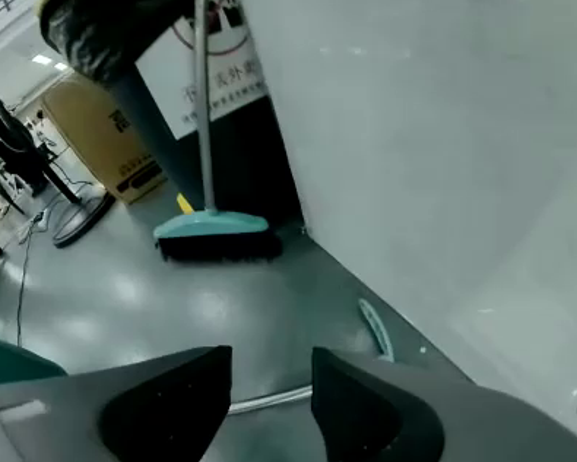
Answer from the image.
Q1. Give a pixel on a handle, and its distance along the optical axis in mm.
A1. 269,401, 257 millimeters

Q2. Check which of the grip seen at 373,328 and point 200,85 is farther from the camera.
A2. The grip seen at 373,328

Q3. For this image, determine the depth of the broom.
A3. 369 millimeters

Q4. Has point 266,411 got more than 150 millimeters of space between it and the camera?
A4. Yep

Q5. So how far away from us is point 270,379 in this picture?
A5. 281 millimeters

